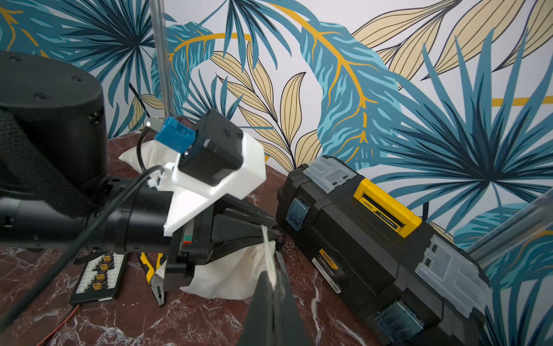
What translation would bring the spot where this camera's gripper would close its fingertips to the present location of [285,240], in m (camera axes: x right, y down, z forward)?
(0.038, 0.131, 0.447)

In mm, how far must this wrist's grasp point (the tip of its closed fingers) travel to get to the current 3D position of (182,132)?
88

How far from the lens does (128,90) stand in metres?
0.74

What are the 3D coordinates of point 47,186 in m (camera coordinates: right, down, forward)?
(-0.129, 0.009, 0.111)

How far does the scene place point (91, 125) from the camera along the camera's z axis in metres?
0.12

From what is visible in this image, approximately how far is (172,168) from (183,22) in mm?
787

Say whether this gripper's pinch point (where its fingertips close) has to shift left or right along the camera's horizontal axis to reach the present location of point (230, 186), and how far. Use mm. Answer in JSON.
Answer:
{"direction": "left", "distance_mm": 27}

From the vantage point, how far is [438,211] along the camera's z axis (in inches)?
22.04

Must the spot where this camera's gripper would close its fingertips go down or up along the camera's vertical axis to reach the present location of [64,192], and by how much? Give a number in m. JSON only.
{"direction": "up", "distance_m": 0.038}

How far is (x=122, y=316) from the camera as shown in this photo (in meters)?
0.35

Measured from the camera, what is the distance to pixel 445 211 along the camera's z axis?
0.55 meters

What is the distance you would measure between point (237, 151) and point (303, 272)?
0.46m

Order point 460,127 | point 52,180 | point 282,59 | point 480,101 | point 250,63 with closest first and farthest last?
point 52,180
point 480,101
point 460,127
point 282,59
point 250,63

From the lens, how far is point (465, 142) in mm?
467

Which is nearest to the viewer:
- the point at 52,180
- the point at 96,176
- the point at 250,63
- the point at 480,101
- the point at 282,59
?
the point at 52,180

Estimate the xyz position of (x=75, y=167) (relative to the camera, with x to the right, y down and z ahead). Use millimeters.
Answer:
(-124, -1, 122)

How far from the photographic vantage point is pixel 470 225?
0.53 m

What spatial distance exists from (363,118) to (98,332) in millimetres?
718

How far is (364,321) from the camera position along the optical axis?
41.5cm

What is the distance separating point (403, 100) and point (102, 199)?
60.4 cm

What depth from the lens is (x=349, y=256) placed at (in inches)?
15.65

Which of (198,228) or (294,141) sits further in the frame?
(294,141)

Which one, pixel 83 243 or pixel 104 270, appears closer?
pixel 83 243

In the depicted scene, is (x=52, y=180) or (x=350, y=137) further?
(x=350, y=137)

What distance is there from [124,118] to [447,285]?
1.05 m

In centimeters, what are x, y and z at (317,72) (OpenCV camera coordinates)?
(13.0, -26.1, 55.6)

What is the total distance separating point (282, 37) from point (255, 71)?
129 millimetres
